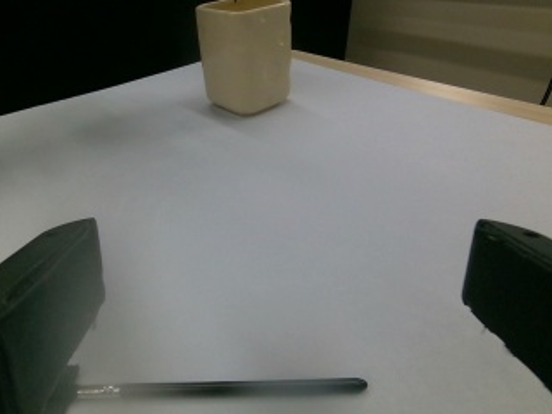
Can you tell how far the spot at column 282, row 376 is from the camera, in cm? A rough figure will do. I'd estimate 18cm.
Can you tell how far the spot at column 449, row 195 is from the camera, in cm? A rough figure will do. I'd estimate 29cm.
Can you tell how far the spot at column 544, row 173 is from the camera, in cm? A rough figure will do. I'd estimate 31cm.
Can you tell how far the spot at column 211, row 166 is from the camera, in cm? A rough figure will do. I'd estimate 34cm.
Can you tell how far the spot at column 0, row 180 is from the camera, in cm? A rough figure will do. I'd estimate 34cm.
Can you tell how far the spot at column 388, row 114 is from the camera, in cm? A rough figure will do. I'd estimate 41cm.
